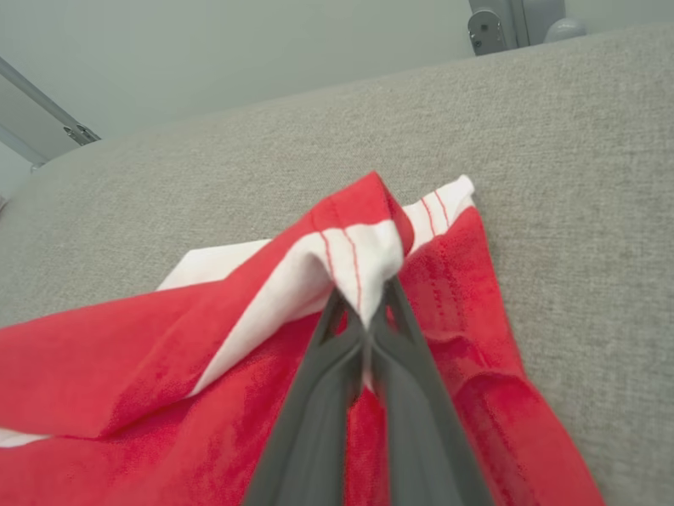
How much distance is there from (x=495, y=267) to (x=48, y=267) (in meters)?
0.29

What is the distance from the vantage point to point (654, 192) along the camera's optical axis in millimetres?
113

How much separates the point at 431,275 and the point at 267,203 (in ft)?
0.33

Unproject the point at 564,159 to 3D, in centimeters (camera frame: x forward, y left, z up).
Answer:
(13.4, -7.5, 3.1)

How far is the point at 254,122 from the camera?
0.864 feet

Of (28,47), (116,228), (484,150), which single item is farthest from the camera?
(28,47)

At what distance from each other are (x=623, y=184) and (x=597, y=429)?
0.233 ft

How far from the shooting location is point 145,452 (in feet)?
0.48

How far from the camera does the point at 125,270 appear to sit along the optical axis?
229 mm

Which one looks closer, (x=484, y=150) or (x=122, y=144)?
(x=484, y=150)

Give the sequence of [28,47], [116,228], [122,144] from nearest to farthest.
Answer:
[116,228], [122,144], [28,47]

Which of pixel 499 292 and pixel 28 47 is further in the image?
pixel 28 47

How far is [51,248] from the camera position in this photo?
0.30 meters

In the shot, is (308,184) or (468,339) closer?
(468,339)

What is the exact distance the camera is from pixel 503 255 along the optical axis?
0.12 metres

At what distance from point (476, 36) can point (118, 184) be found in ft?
1.30

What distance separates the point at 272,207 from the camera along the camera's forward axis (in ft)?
0.64

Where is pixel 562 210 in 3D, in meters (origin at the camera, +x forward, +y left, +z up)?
(0.124, -0.068, 0.013)

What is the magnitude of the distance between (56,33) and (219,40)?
35.0cm

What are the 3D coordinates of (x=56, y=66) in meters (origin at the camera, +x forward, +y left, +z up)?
(0.821, 0.554, 0.368)

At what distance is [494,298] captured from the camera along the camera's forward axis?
11.6 centimetres

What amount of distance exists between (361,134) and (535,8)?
1.157 ft

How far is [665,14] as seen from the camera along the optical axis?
14.81 inches
